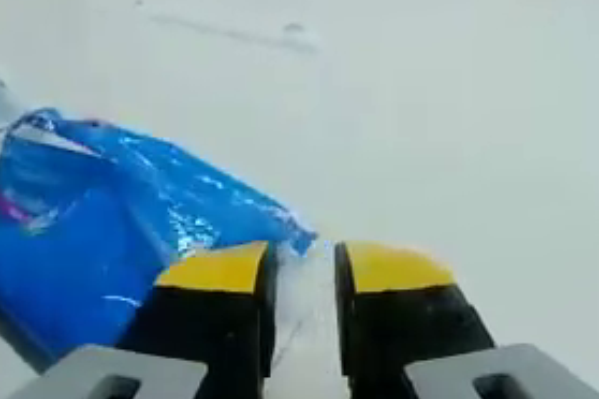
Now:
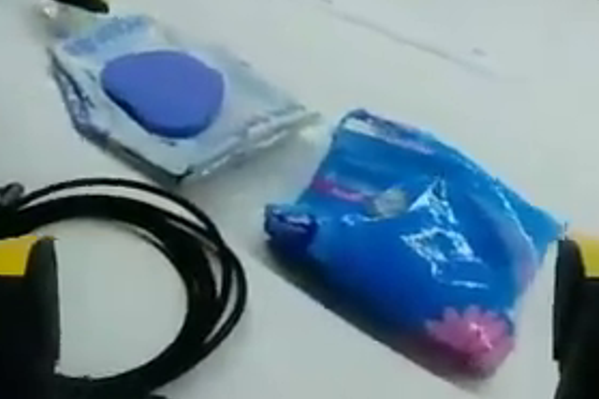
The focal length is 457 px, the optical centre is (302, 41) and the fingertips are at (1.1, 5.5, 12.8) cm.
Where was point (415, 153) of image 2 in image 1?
[84, 156]
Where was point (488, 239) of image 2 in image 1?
[144, 250]
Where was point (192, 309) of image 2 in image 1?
out of view
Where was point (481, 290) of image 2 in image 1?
[131, 306]
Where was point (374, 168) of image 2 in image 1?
[42, 179]
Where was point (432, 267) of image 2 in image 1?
[80, 283]
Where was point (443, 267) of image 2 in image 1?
[94, 282]
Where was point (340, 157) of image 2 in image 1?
[11, 170]
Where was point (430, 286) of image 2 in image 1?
[74, 305]
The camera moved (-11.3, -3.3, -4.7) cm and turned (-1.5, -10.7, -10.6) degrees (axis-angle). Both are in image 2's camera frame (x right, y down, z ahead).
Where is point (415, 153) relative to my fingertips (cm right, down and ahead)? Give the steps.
Match in image 1: (84, 156)
Lens distortion: too large to triangulate
Depth by eye ≈ 20.8 cm
Right of the camera ≈ 5.4 cm
Down from the camera ≈ 5.3 cm
From the fingertips = (right, down, depth) - fingertips = (5.4, 5.3, 20.8) - (1.1, 5.5, 12.8) = (4.3, -0.2, 8.0) cm
If I closed now, would that point be between the fingertips? no
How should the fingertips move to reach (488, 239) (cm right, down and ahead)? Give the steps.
Match in image 1: (144, 250)
Lens distortion: too large to triangulate
Depth by eye ≈ 16.8 cm
Right of the camera ≈ 7.8 cm
Down from the camera ≈ 8.3 cm
From the fingertips = (right, down, depth) - fingertips = (7.8, 8.3, 16.8) - (1.1, 5.5, 12.8) = (6.7, 2.8, 4.0) cm
If I closed now, would that point be between the fingertips? no
